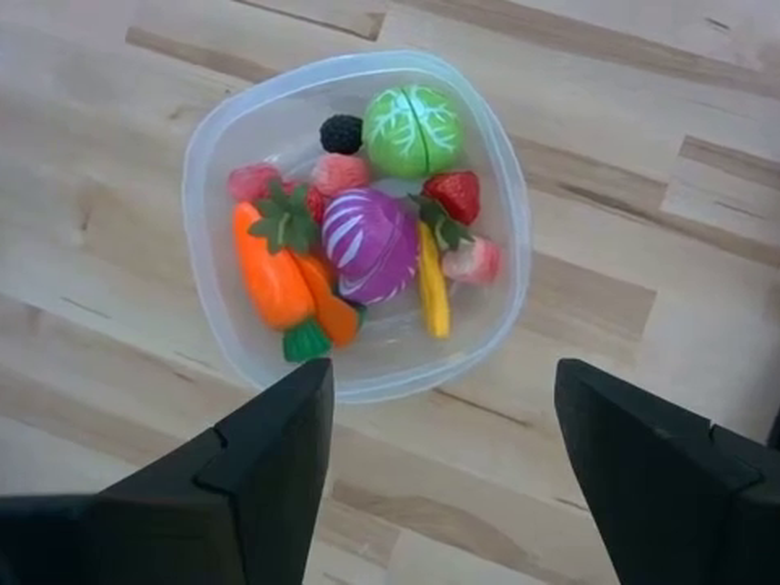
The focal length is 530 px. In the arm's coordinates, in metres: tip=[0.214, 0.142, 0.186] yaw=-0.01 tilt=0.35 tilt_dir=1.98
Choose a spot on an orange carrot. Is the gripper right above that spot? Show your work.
Orange carrot: pixel (275, 277)
Spot straight below the gripper: (478, 311)
Offset right in the image ≈ -0.103 m
Offset up in the image ≈ 0.020 m
Image right, in the arm's axes = (cos(yaw), sin(yaw)) = (cos(-0.01), sin(-0.01)) = (1.000, -0.010)
Image up, in the arm's axes = (-sin(yaw), cos(yaw)) = (0.010, 1.000)
Move = offset right × image right + offset up × image up = -0.103 × (1.000, -0.010) + 0.020 × (0.010, 1.000) = (-0.103, 0.021) m
Goal = tip + move = (0.214, 0.142) + (-0.103, 0.021) = (0.111, 0.163) m
Distance to move = √((-0.103)² + 0.021²) = 0.105 m
Lined up (within 0.02 m)? 0.105 ≥ 0.02, so no
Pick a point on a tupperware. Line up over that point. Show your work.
Tupperware: pixel (216, 260)
Spot straight below the gripper: (478, 311)
Offset right in the image ≈ -0.158 m
Offset up in the image ≈ 0.029 m
Image right, in the arm's axes = (cos(yaw), sin(yaw)) = (cos(-0.01), sin(-0.01)) = (1.000, -0.010)
Image up, in the arm's axes = (-sin(yaw), cos(yaw)) = (0.010, 1.000)
Move = offset right × image right + offset up × image up = -0.158 × (1.000, -0.010) + 0.029 × (0.010, 1.000) = (-0.158, 0.031) m
Goal = tip + move = (0.214, 0.142) + (-0.158, 0.031) = (0.056, 0.173) m
Distance to move = √((-0.158)² + 0.031²) = 0.161 m
Lined up before the move (within 0.02 m)? 0.161 ≥ 0.02, so no
